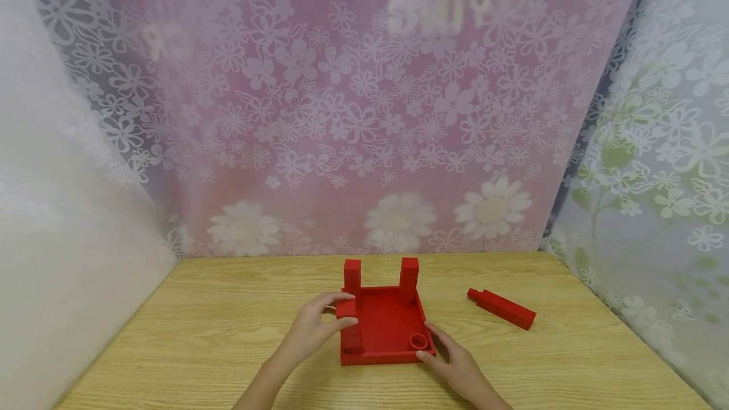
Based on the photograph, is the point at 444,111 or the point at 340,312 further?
the point at 444,111

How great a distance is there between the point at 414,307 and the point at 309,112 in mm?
478

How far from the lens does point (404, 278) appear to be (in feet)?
1.79

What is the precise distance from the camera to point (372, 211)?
2.184 ft

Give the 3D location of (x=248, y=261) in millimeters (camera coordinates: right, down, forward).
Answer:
(-285, 165, 719)

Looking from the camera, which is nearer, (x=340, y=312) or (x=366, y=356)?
(x=340, y=312)

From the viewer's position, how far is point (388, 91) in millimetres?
513

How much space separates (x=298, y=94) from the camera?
52.7cm

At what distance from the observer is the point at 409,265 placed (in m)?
0.53

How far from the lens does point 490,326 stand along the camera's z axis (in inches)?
21.10

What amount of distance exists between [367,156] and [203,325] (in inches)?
19.95

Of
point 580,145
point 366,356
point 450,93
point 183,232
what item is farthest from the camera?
point 183,232

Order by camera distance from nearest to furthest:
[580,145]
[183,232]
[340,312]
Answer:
[340,312] < [580,145] < [183,232]

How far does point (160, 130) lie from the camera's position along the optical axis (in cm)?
56.3

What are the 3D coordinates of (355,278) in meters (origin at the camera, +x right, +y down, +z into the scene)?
(-0.003, 0.160, 0.540)

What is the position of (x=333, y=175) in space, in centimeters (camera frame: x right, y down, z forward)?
(-5.3, -7.2, 60.5)

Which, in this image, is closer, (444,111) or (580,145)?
(444,111)

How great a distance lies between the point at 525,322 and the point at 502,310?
1.69 inches

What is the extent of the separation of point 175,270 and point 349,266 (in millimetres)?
476

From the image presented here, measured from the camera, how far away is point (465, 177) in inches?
24.40

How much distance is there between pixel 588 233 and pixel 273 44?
773 millimetres

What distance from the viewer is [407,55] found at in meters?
0.48

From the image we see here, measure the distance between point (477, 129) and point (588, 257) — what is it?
414 mm
